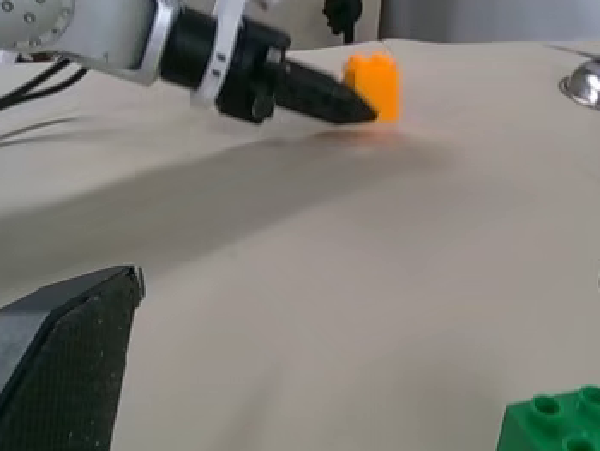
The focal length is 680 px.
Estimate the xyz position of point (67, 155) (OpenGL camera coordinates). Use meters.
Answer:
(-0.148, 0.045, -0.442)

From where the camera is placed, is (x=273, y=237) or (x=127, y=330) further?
(x=273, y=237)

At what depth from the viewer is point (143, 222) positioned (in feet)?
1.213

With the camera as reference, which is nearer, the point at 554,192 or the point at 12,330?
the point at 12,330

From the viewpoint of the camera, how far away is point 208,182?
0.418 m

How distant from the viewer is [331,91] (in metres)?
0.443

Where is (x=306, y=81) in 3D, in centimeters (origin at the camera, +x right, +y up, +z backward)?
(0.4, 9.2, -43.1)

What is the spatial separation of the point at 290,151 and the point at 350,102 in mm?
53

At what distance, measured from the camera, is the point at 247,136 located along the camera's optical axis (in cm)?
48.3

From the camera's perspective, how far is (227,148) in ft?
1.521

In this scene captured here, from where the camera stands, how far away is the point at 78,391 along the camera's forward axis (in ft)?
0.264

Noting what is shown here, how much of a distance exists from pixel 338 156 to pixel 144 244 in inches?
6.33

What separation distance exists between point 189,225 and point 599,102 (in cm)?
39.0

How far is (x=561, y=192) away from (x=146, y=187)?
0.256 m

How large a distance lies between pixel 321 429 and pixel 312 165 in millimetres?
235

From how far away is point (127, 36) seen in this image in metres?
0.386

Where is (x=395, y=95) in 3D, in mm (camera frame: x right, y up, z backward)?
(69, 94, -484)

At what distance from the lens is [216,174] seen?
428mm

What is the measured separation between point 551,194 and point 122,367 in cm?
36.8

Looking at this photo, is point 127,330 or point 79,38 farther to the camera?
point 79,38

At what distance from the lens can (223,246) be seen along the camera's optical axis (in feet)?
1.146
